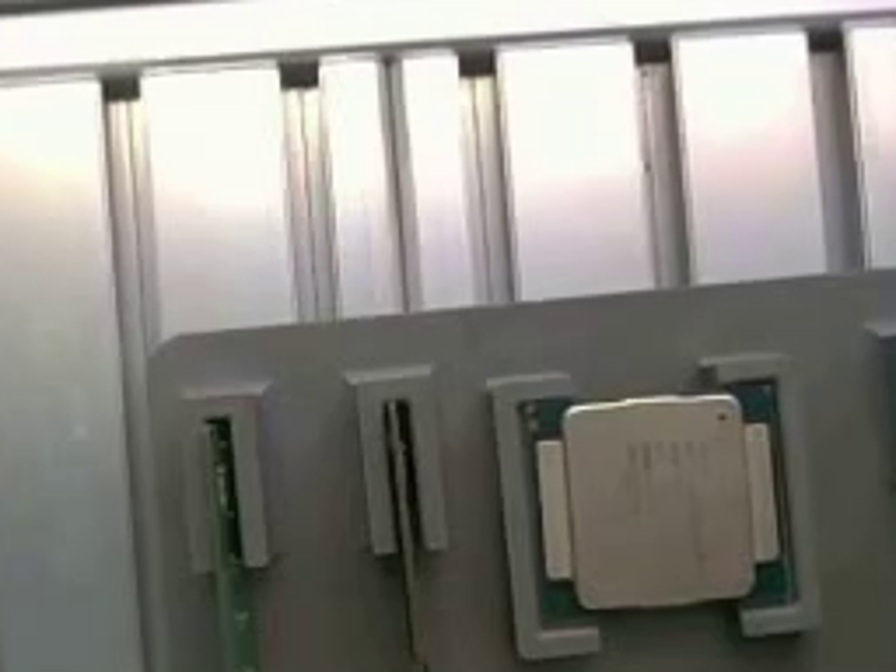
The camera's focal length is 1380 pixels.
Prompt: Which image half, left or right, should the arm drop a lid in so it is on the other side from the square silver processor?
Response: Left

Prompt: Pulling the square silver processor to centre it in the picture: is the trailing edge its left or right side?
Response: Right

